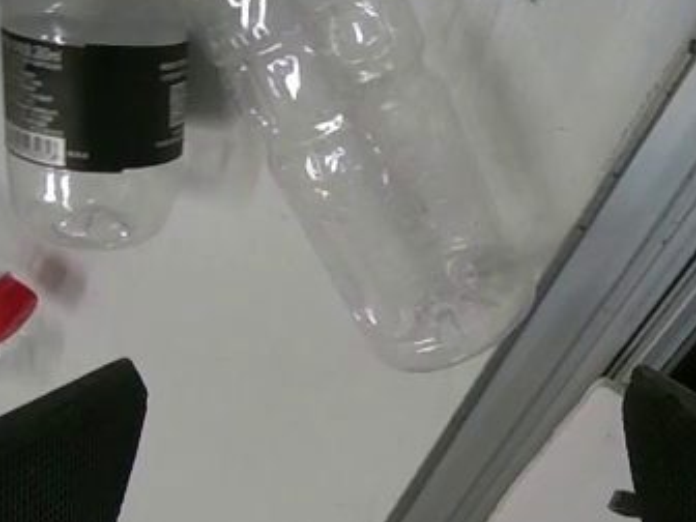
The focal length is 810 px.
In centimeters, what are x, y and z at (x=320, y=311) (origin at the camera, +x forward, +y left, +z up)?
(37.2, 1.2, -2.3)

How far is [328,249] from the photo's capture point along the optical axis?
0.989ft

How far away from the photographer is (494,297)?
0.326 meters

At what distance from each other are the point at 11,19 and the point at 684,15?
0.703 feet

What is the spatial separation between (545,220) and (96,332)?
258 millimetres

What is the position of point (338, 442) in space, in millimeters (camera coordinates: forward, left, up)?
(419, 4, -94)

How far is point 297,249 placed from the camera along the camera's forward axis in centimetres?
35.6

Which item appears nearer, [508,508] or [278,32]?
[278,32]

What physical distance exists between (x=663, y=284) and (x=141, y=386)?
0.212 meters

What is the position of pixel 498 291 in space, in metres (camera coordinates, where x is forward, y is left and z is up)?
(0.325, -0.061, -0.012)

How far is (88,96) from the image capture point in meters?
0.275

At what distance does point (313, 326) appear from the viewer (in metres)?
0.379

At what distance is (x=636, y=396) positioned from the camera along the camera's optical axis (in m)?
0.137

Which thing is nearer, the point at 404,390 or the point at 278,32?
the point at 278,32

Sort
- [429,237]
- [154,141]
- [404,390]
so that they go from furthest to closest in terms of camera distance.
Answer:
[404,390] → [429,237] → [154,141]

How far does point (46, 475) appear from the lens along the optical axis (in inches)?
4.54

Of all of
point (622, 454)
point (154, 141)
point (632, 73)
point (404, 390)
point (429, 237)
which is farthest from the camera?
point (404, 390)

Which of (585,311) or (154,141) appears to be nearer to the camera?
(154,141)

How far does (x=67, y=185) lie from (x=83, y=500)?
0.183 m

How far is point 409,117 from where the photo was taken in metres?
0.300

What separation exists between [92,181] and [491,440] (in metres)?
0.210

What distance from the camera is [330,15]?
0.290 meters

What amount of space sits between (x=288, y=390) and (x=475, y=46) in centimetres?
20.7
